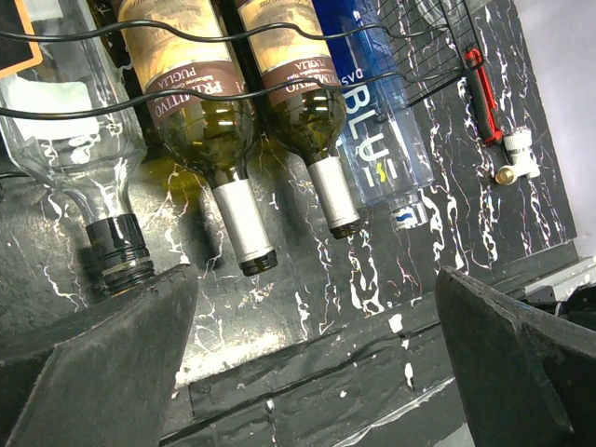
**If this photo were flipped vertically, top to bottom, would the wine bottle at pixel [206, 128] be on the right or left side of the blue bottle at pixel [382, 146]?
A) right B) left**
B)

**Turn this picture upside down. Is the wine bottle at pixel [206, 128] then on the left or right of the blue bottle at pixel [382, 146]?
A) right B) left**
A)

